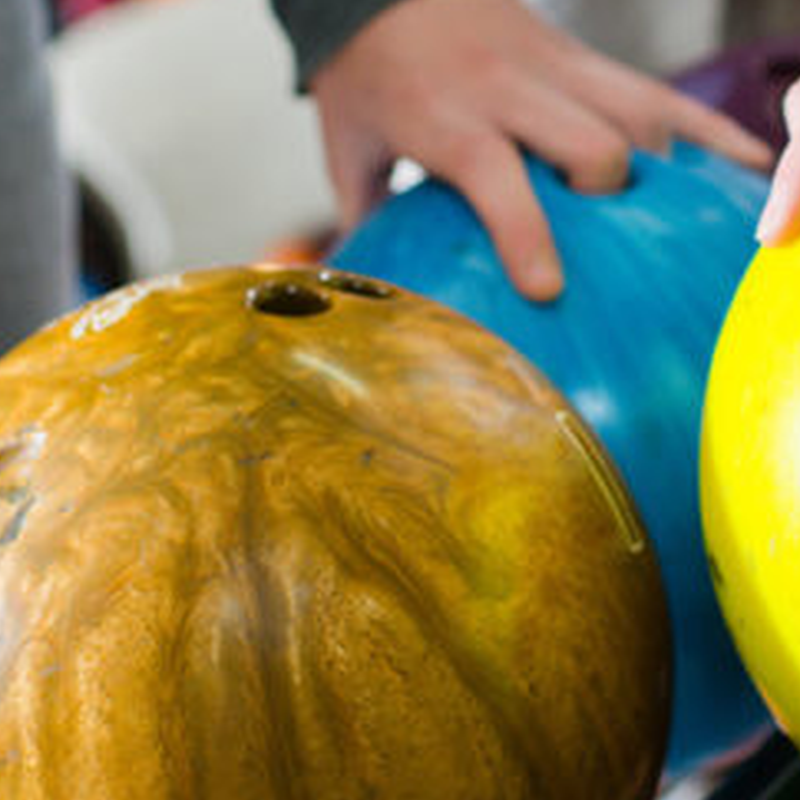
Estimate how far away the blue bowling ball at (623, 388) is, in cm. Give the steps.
Endpoints: (405, 189), (762, 732)
Physical span ≈ 26.1 cm
Apparent span = √((762 - 405)² + (732 - 189)²) = 650 px
Focal length ≈ 1710 px
Distance = focal length · physical span / apparent span = 1710 · 26.1 / 650 = 68.7 cm
